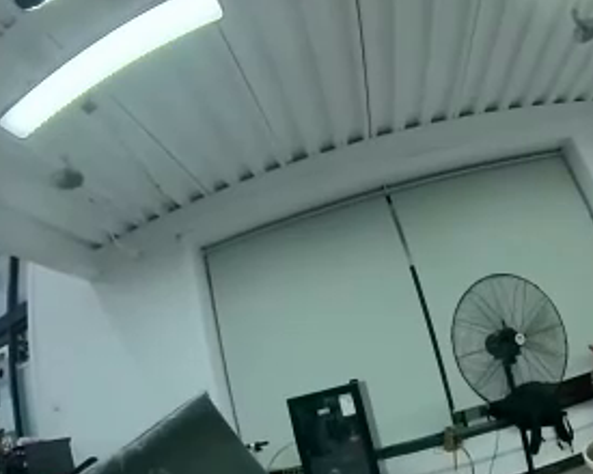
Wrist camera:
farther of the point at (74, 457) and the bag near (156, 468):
point at (74, 457)
